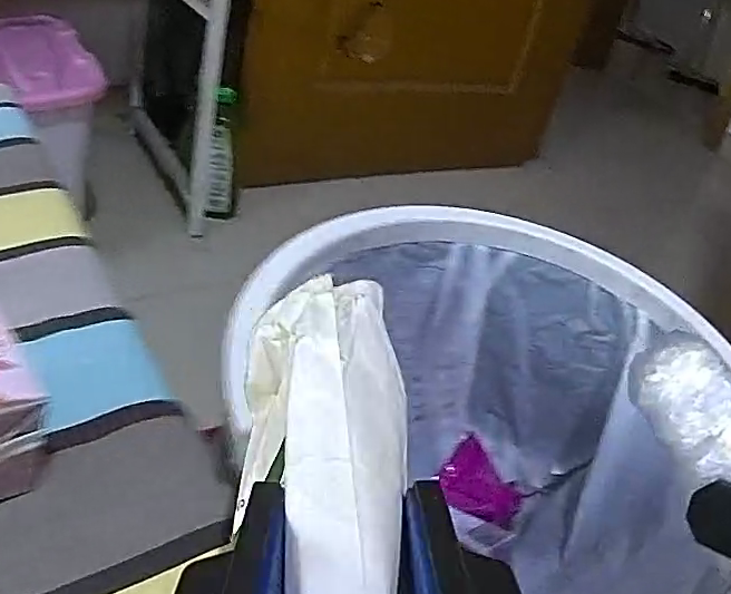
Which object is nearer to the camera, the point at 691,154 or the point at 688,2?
the point at 691,154

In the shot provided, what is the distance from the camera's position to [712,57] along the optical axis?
10.568ft

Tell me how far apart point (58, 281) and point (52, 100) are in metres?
0.657

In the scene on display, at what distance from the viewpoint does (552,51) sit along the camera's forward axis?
1.501 metres

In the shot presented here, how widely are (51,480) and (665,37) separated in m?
3.538

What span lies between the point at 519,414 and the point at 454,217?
134 mm

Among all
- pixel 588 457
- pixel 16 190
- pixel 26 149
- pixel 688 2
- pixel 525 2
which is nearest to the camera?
pixel 16 190

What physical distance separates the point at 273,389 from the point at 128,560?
0.081 metres

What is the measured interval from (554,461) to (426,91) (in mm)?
1123

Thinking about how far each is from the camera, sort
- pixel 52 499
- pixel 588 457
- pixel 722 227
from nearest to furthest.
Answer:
pixel 52 499, pixel 588 457, pixel 722 227

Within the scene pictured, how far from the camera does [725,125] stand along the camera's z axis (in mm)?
2303

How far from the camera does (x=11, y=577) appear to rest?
0.157 metres

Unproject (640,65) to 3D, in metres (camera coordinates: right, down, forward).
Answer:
(1.294, -1.098, 2.920)

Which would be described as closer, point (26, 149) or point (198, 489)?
point (198, 489)

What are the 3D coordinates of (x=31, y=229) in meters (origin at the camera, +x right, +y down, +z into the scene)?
(-0.146, -0.031, 0.275)

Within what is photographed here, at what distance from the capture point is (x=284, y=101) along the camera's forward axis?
1.230m

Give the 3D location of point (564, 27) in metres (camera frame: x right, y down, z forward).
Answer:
(0.466, -0.632, 1.470)

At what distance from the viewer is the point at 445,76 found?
4.561 feet

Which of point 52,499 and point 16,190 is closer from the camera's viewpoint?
point 52,499

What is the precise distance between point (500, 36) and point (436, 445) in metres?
1.214

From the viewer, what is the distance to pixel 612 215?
1636 millimetres

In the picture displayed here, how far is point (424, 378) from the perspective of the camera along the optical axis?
377 mm

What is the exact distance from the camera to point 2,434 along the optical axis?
0.525 ft
